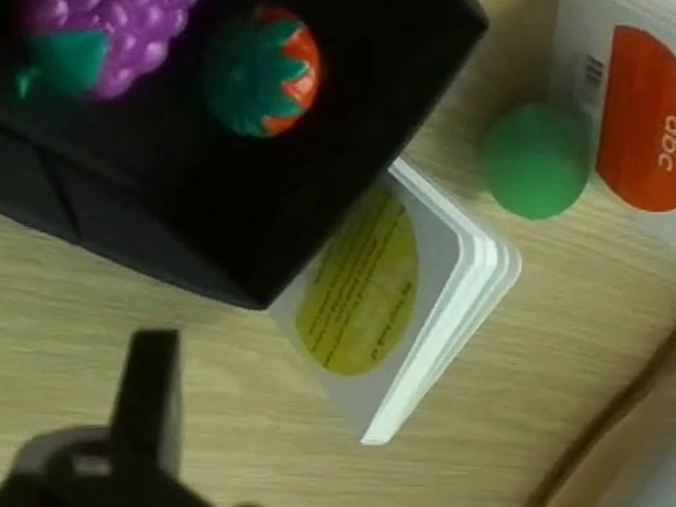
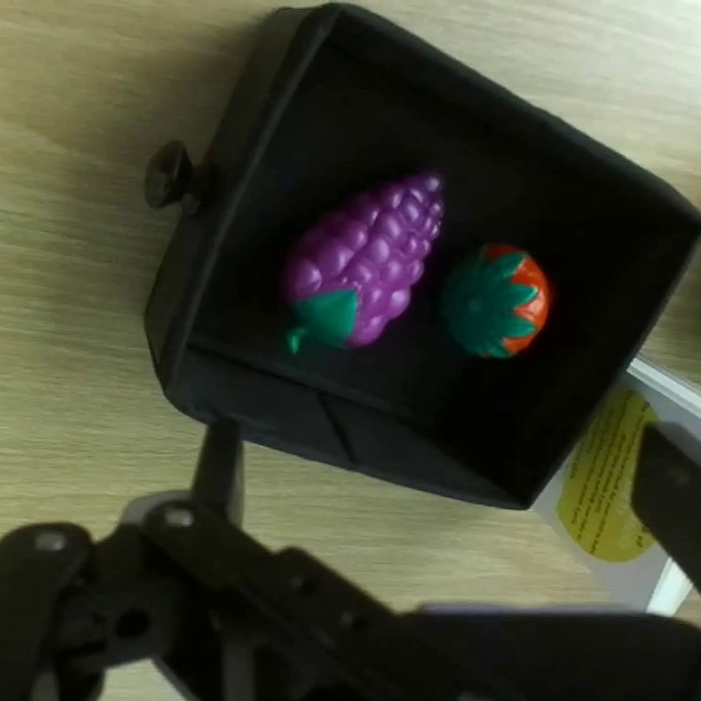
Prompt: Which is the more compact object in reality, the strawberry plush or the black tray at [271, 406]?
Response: the strawberry plush

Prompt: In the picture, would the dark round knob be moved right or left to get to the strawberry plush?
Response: right

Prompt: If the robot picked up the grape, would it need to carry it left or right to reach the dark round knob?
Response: left

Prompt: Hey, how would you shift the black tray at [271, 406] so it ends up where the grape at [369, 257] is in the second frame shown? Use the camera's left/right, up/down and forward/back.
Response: 3.7 cm to the right, then 5.6 cm up, then 1.9 cm back

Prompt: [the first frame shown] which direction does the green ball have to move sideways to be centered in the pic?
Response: left

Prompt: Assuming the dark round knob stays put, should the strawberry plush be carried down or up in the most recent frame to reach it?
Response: up

